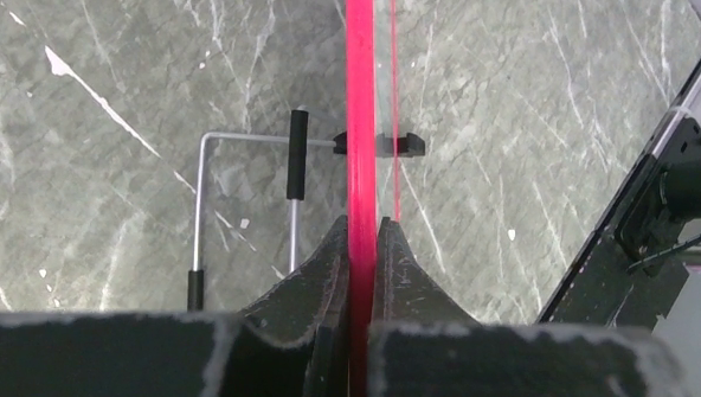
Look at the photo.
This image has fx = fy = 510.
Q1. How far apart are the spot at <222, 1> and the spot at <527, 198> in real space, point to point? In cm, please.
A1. It comes to 32.2 cm.

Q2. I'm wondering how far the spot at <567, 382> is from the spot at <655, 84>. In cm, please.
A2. My estimate is 65.5 cm.

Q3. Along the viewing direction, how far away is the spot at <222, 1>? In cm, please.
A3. That's 39.4 cm.

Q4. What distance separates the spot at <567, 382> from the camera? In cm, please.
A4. It's 3.1 cm away.

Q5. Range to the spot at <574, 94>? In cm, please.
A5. 51.8 cm or so.

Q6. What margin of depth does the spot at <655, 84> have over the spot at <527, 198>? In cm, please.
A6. The spot at <655, 84> is farther by 8.5 cm.

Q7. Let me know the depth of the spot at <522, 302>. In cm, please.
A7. That's 46.9 cm.

